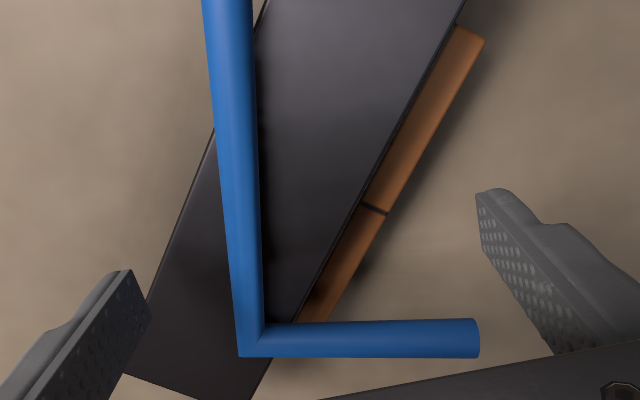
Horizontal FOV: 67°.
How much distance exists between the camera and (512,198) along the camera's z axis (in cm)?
13.6

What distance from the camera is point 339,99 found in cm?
16.7

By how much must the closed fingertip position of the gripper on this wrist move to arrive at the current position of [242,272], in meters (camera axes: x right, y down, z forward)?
(-0.023, 0.007, 0.019)

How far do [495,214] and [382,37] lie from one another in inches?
2.76

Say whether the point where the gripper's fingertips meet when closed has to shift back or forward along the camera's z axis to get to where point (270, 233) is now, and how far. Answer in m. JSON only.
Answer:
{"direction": "forward", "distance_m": 0.031}

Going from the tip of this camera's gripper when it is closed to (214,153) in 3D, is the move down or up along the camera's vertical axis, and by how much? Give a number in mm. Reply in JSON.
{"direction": "up", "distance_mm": 36}

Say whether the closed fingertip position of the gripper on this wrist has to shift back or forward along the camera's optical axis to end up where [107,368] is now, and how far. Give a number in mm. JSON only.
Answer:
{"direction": "back", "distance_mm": 25}

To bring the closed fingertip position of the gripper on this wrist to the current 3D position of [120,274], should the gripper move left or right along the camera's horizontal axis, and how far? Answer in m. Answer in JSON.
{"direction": "left", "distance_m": 0.059}

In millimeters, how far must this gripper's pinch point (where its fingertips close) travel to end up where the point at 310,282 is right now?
41

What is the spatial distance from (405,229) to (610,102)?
10.6 cm

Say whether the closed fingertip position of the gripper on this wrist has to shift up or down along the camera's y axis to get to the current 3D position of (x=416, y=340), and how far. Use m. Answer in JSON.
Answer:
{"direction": "down", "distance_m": 0.036}

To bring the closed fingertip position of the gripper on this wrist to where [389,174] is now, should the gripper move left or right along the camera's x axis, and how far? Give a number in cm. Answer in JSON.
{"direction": "right", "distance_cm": 3.4}

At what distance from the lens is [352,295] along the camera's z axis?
248 mm

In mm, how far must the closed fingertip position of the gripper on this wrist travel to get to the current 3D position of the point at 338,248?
60

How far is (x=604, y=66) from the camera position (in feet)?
0.677

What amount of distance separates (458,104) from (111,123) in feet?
0.509

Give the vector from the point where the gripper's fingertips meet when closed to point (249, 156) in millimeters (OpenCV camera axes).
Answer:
(-19, -33, 5)

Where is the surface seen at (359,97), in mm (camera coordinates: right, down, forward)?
(14, -36, 167)

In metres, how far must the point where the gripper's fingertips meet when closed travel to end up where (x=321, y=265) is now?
0.037

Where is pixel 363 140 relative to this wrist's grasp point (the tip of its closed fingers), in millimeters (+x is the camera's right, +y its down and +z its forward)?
(20, -40, 17)
